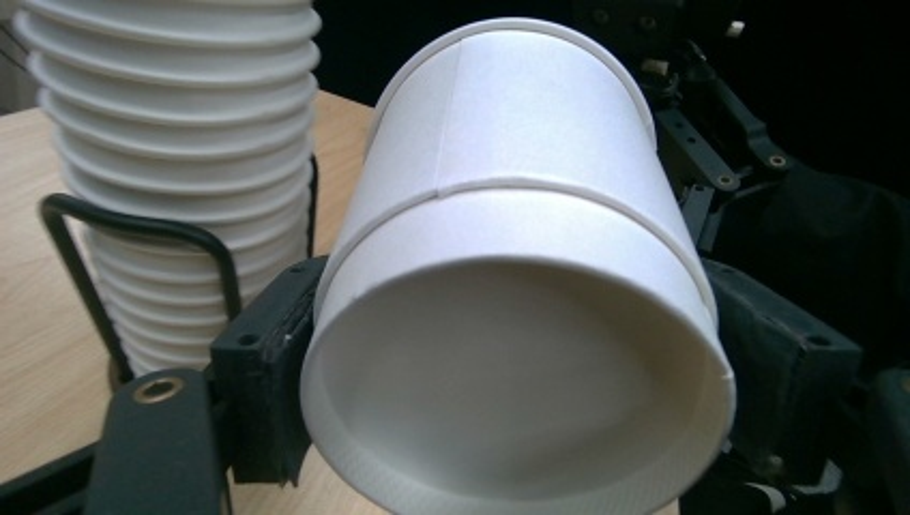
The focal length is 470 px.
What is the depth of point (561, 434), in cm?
7.7
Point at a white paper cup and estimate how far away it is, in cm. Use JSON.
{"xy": [516, 378], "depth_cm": 7.3}
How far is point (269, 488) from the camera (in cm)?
21.8
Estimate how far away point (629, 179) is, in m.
0.07
